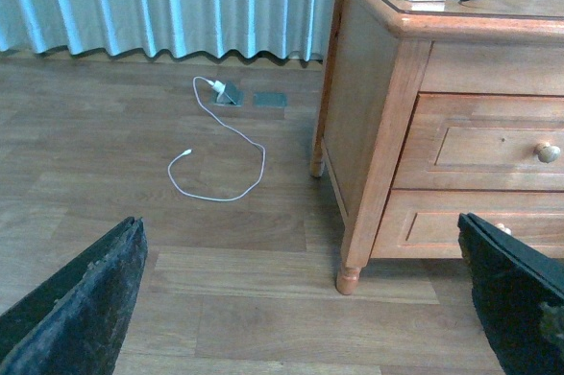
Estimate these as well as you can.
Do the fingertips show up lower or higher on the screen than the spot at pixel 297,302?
Higher
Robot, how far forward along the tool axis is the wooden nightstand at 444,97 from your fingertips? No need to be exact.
Approx. 14 in
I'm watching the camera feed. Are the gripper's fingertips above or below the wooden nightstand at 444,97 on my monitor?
Below
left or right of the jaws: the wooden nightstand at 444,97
Right
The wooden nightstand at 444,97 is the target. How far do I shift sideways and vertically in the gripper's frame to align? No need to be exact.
Right by 9 in, down by 4 in
